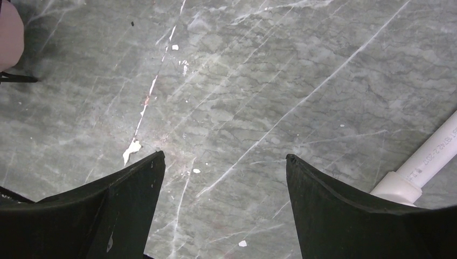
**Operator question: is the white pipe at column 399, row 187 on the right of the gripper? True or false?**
True

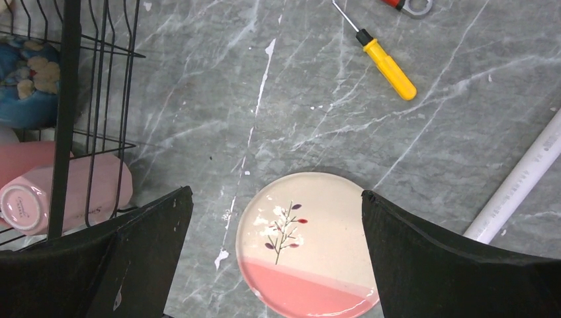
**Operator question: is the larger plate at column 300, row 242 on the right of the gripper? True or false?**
True

